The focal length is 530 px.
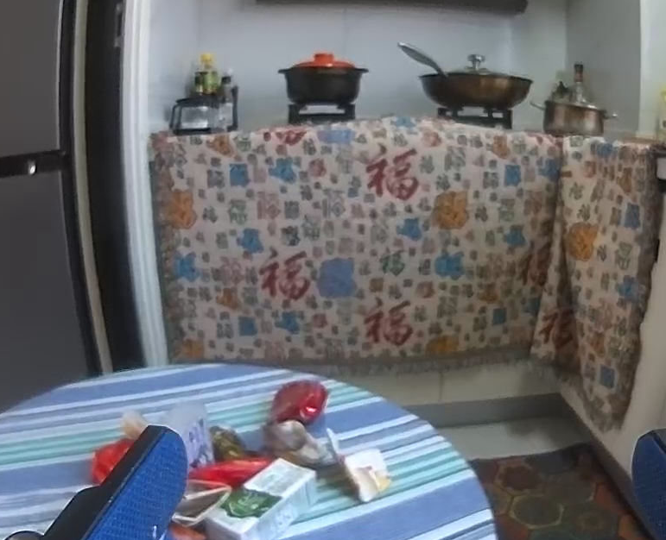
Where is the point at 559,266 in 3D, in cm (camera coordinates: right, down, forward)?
(54.8, -1.1, 122.3)

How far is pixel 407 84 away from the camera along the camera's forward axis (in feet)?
5.81

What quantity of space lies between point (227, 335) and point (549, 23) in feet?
5.02

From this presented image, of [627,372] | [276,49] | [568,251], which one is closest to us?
[627,372]

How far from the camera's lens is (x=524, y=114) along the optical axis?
66.60 inches

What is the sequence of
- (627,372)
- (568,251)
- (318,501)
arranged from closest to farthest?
(318,501) → (627,372) → (568,251)

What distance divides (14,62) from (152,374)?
2.940 ft

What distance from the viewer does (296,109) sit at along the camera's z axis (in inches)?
58.37

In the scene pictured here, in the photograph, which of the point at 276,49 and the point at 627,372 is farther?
the point at 276,49

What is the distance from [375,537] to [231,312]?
0.89 meters

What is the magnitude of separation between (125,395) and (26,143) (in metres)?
0.78

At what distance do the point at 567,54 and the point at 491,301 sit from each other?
1.04 meters

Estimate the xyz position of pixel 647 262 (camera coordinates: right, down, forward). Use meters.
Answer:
(0.635, -0.018, 0.957)

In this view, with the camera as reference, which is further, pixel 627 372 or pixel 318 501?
pixel 627 372

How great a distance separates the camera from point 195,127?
1336mm

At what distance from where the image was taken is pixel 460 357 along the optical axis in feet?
4.45

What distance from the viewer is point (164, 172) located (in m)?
1.21

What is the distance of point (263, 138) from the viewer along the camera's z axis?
119.1 centimetres

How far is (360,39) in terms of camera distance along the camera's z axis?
1.73 metres

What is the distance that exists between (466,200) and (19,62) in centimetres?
116.8

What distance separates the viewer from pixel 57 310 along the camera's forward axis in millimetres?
1254

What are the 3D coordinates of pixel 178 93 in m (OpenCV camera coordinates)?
(-0.460, -0.509, 1.461)
